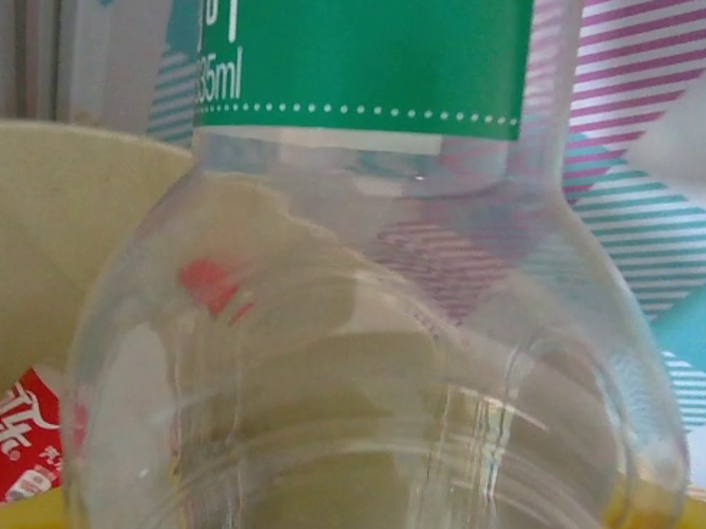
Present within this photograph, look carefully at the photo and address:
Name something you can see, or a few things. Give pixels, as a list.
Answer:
- green-labelled bottle (370, 355)

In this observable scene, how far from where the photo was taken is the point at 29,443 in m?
0.20

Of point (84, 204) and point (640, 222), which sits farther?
point (640, 222)

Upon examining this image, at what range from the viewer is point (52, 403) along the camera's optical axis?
20.9cm

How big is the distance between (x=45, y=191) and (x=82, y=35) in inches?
7.77

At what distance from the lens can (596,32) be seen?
0.27 m

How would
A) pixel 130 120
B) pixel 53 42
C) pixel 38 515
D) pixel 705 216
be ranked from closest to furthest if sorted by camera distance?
pixel 38 515, pixel 705 216, pixel 53 42, pixel 130 120

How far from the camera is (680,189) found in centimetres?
30.0

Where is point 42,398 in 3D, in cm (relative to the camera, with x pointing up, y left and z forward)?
(-5.1, 11.8, 20.9)

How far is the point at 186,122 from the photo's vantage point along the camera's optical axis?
381 mm

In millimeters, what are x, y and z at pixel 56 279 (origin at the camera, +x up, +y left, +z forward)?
(-7, 134, 250)

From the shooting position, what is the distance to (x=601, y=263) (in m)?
0.33

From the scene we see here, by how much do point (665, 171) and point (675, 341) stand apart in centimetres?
12.0

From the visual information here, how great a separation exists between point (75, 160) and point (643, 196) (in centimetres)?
28.1

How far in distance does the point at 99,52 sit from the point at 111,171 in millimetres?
190

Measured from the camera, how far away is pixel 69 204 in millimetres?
228

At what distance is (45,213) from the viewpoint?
22.5cm

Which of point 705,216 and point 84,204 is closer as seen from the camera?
point 84,204
